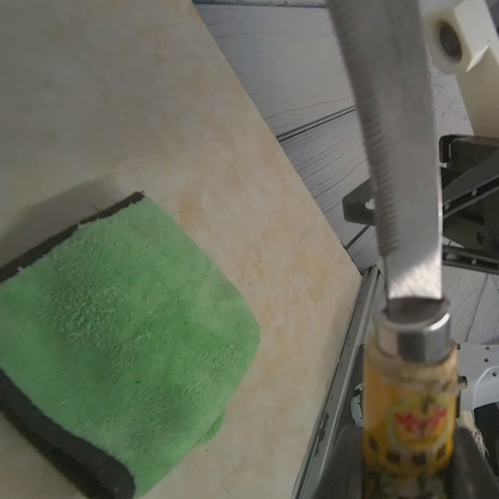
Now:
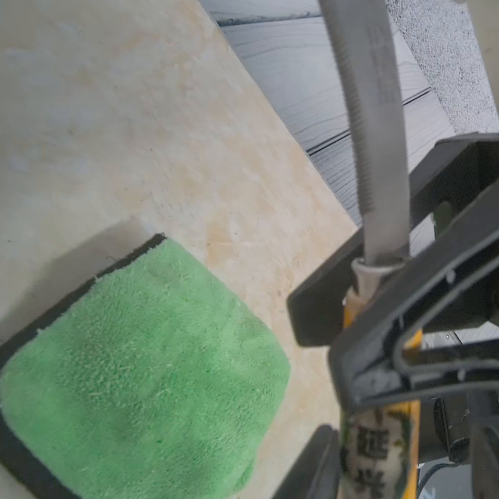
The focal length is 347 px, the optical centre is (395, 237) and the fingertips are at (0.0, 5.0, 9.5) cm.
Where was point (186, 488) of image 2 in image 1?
[165, 425]
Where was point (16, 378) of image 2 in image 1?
out of view
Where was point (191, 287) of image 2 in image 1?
[170, 244]
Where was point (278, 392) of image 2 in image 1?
[250, 351]
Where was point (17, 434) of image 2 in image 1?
out of view
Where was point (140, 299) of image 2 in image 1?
[123, 249]
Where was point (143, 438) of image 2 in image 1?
[123, 378]
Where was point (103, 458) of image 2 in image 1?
[82, 394]
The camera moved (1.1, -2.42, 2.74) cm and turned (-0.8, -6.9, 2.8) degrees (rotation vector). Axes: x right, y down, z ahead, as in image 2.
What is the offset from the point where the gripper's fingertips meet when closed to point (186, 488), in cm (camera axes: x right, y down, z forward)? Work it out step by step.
In image 1: (165, 425)
Lens distortion: small
With the camera's turn undone = (165, 425) rotated by (0.8, 6.9, -2.8) degrees = (231, 416)
Shift in y = 416 − 488 = -72 px
Pixels from centre = 416 − 237 = 179 px
Depth = (focal length × move down − pixels from centre × move ahead) / shift = (347 × (-2.42) − 179 × 2.74) / (-72) = (-839.74 − 490.46) / (-72) = -1330.2 / (-72) = 18.5 cm
Right of the camera ≈ -11.3 cm
Down from the camera ≈ 12.6 cm
From the fingertips = (right, down, depth) − fingertips = (-11.3, 12.6, 18.5) − (0.0, 5.0, 9.5) = (-11.3, 7.6, 9.0) cm
Between the fingers? no
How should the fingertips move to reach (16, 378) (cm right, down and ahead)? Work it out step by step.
In image 1: out of view, so can't triangulate
Depth by eye ≈ 17.3 cm
Right of the camera ≈ -19.1 cm
Down from the camera ≈ 6.6 cm
From the fingertips = (right, down, depth) − fingertips = (-19.1, 6.6, 17.3) − (0.0, 5.0, 9.5) = (-19.1, 1.6, 7.8) cm
Between the fingers? no
